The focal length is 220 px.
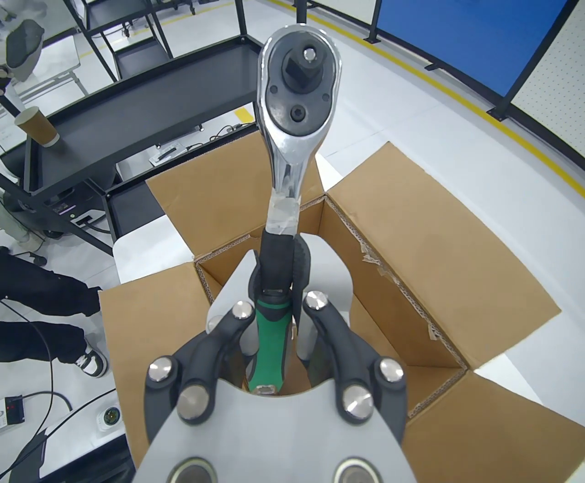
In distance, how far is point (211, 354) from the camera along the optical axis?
0.068 meters

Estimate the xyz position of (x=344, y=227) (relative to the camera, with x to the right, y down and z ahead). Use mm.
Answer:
(90, -23, 339)

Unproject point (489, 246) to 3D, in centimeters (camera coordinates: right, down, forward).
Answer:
(24.5, 0.3, 25.0)

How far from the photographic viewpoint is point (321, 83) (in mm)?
79

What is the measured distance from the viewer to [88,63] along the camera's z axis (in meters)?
2.143

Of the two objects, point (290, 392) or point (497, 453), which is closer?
point (497, 453)

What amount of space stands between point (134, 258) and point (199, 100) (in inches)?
17.20

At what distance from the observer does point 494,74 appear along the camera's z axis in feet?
4.822

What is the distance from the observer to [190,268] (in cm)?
30.4

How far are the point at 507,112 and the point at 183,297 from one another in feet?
8.326

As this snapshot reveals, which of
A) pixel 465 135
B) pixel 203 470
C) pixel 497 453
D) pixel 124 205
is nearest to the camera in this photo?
pixel 203 470

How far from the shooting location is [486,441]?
156mm

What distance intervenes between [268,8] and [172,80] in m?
3.171

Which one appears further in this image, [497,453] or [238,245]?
[238,245]

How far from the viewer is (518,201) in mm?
1246

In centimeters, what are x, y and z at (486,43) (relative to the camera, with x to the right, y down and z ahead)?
(148.9, -148.7, 138.5)

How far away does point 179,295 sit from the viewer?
283 millimetres

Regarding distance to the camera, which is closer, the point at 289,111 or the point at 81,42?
the point at 289,111

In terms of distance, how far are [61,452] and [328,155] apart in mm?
1716

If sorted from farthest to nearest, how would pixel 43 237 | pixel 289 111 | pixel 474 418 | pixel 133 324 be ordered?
1. pixel 43 237
2. pixel 133 324
3. pixel 474 418
4. pixel 289 111

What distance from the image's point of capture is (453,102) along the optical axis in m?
1.658

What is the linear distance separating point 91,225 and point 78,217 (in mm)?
73

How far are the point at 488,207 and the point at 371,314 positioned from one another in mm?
1386
